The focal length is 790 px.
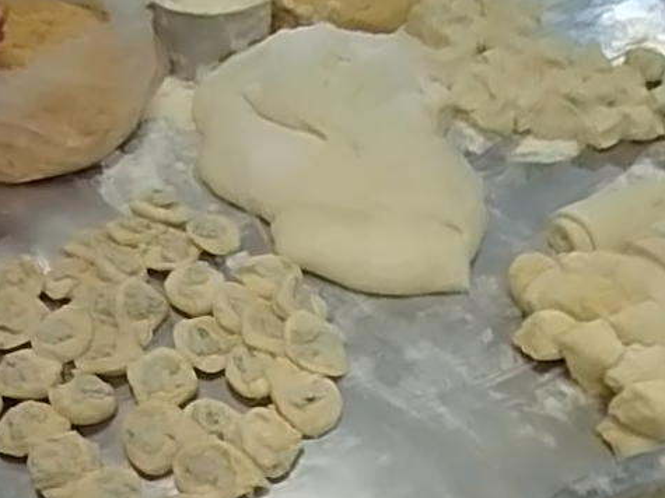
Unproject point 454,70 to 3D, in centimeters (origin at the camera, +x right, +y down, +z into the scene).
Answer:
(13.4, -20.1, 98.4)

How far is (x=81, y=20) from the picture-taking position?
976 millimetres

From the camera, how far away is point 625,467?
47.4cm

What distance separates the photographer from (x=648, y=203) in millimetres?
779

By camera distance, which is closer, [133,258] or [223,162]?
[133,258]

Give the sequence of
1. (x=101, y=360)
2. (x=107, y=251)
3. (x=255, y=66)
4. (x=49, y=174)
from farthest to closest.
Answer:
(x=255, y=66)
(x=49, y=174)
(x=107, y=251)
(x=101, y=360)

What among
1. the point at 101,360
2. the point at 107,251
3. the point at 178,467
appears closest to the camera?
the point at 178,467

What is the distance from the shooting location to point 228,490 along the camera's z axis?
0.560 metres

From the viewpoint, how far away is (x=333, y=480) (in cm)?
58.6

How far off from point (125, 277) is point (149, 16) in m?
0.344

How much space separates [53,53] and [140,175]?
0.157m

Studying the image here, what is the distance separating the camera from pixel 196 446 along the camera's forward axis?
22.23 inches

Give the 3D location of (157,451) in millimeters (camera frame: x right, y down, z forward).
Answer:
(-132, 152, 572)

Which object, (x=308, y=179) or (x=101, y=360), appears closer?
(x=101, y=360)

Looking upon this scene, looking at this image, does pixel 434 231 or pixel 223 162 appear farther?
pixel 223 162

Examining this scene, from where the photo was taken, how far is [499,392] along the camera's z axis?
660 millimetres

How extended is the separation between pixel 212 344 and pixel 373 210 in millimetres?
201

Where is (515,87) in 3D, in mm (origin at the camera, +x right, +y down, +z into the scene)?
(193, -171, 934)

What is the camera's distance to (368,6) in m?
1.105

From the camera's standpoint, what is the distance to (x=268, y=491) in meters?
0.568

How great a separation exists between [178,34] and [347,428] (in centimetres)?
54.3

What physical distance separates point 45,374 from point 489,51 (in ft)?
2.188

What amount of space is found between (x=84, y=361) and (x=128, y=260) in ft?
0.398
